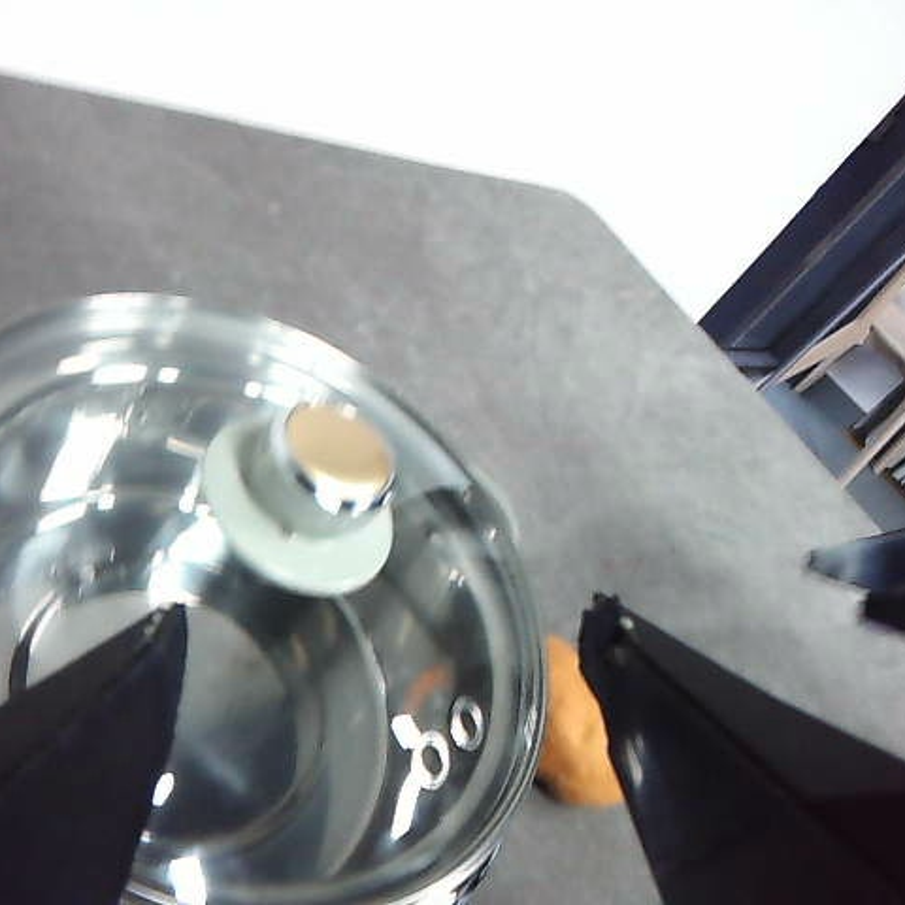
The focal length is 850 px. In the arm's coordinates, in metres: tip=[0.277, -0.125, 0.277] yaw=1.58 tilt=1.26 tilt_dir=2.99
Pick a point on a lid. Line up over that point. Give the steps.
Lid: pixel (132, 453)
Going straight down, the gripper lands: below the picture
Error right in the picture ≈ -0.038 m
Error up in the picture ≈ 0.193 m
Picture right, in the arm's axes = (cos(yaw), sin(yaw)) = (cos(1.58), sin(1.58)) = (-0.009, 1.000)
Picture up, in the arm's axes = (-sin(yaw), cos(yaw)) = (-1.000, -0.009)
Move = error right * picture right + error up * picture up = -0.038 * (-0.009, 1.000) + 0.193 * (-1.000, -0.009) = (-0.193, -0.040) m
New position = tip + move = (0.277, -0.125) + (-0.193, -0.040) = (0.084, -0.165) m
Distance to move = sqrt((-0.193)^2 + (-0.040)^2) = 0.197 m
Lined up before the move (within 0.02 m)? 0.197 >= 0.02, so no
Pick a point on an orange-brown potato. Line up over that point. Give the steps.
Orange-brown potato: pixel (575, 773)
Going straight down, the gripper lands: below the picture
Error right in the picture ≈ 0.234 m
Error up in the picture ≈ 0.155 m
Picture right, in the arm's axes = (cos(yaw), sin(yaw)) = (cos(1.58), sin(1.58)) = (-0.009, 1.000)
Picture up, in the arm's axes = (-sin(yaw), cos(yaw)) = (-1.000, -0.009)
Move = error right * picture right + error up * picture up = 0.234 * (-0.009, 1.000) + 0.155 * (-1.000, -0.009) = (-0.157, 0.233) m
New position = tip + move = (0.277, -0.125) + (-0.157, 0.233) = (0.120, 0.108) m
Distance to move = sqrt((-0.157)^2 + 0.233^2) = 0.281 m
Lined up before the move (within 0.02 m)? 0.281 >= 0.02, so no
